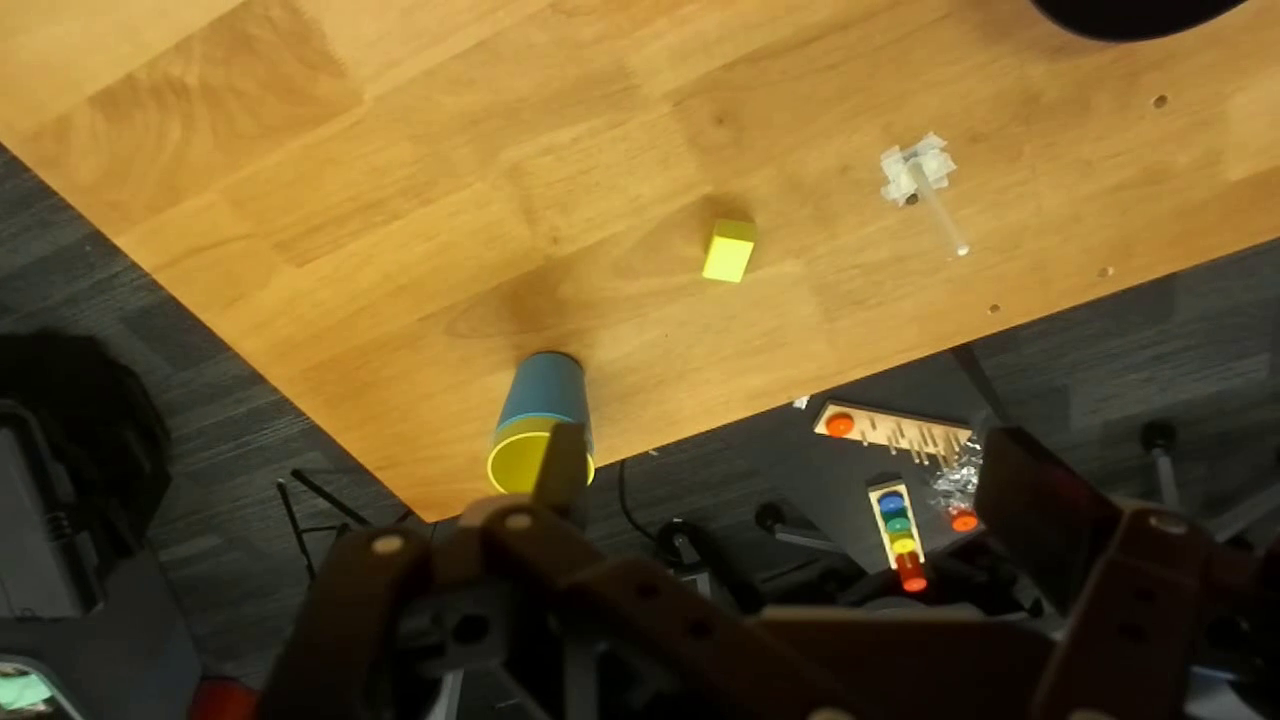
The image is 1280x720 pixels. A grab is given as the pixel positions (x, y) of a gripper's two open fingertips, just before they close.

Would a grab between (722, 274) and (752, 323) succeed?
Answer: No

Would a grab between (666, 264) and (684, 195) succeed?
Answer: No

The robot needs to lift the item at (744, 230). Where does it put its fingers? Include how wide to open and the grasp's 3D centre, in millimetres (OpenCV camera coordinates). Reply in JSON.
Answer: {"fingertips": [[691, 237], [756, 248]], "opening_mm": 49, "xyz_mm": [59, -88, 528]}

